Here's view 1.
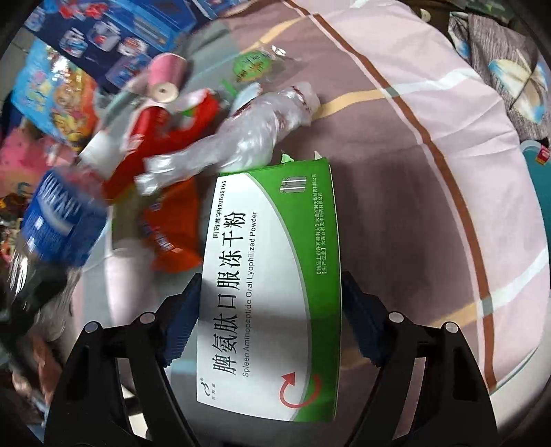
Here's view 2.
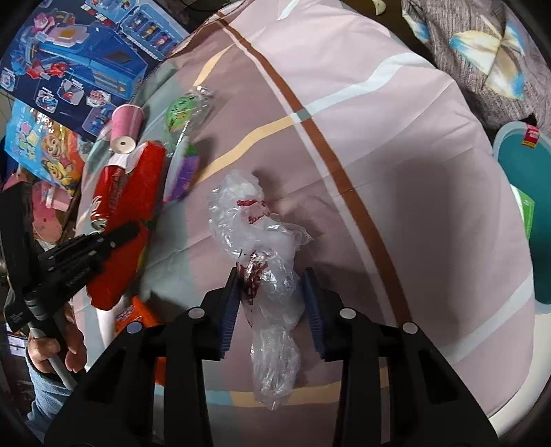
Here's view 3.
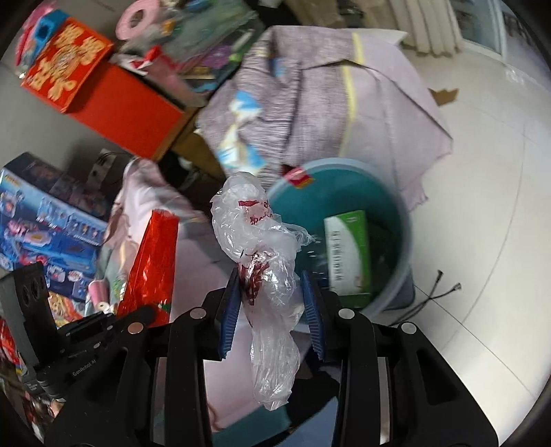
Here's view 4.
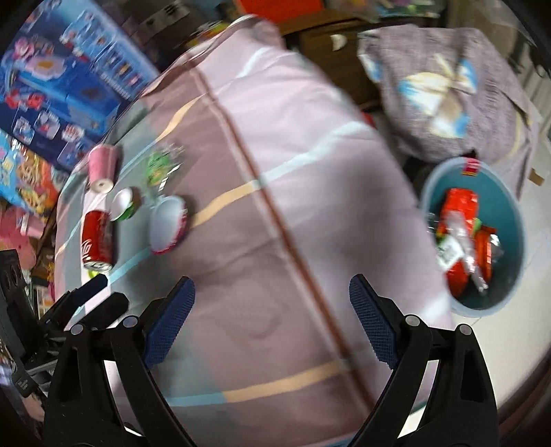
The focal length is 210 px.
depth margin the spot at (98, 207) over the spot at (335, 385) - 19.7 centimeters
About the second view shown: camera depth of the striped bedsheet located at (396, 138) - 11.8 centimeters
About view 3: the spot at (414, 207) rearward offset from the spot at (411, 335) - 49.5 centimeters
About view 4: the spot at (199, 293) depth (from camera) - 21.1 centimeters
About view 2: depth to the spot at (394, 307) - 9.8 centimeters
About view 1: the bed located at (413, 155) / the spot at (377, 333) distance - 13.3 centimeters
